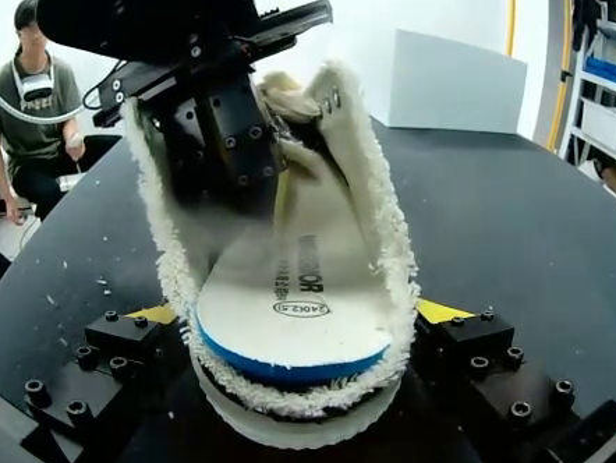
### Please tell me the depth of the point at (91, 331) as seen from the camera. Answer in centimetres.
6.6 cm

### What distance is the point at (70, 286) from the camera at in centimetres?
12.9 cm

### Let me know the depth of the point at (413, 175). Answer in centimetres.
26.1 cm

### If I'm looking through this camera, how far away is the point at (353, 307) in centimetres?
8.8 cm

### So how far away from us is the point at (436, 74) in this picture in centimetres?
34.8 cm

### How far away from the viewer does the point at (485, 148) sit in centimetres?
34.2 cm

